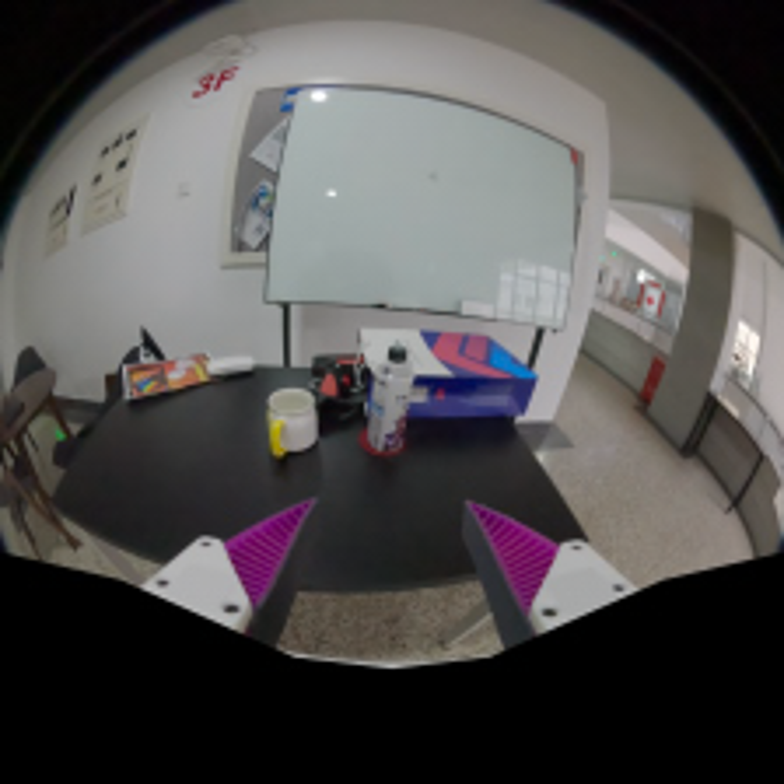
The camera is 362 millimeters above the table.
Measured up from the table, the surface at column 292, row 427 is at 58 millimeters.
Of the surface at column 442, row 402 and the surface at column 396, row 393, the surface at column 442, row 402 is lower.
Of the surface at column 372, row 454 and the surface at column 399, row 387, the surface at column 399, row 387 is higher.
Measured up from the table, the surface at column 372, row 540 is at 0 millimeters.
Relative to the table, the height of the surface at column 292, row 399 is 71 millimeters.
